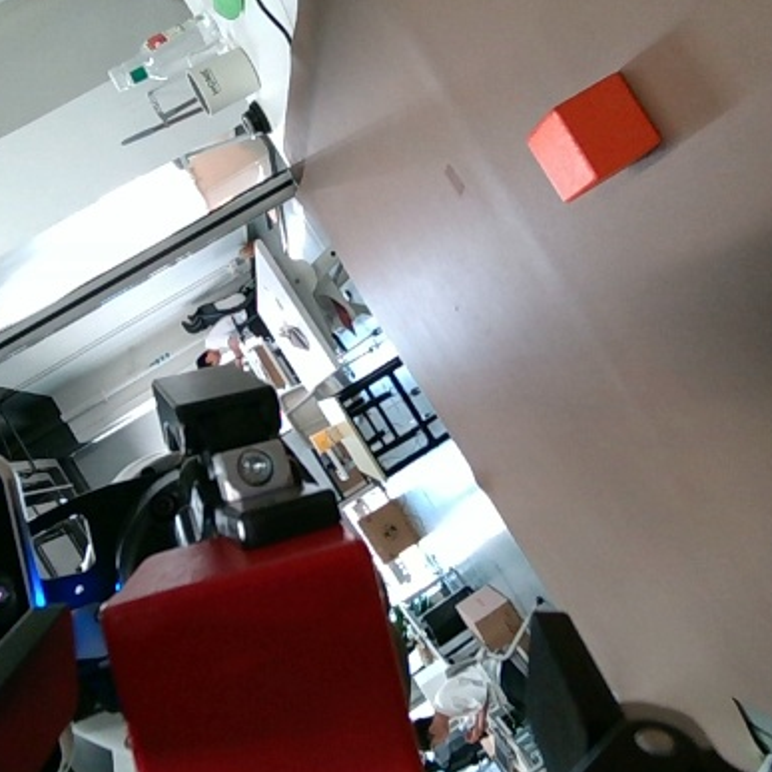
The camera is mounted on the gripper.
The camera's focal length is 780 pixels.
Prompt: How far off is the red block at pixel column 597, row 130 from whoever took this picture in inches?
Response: 17 inches.

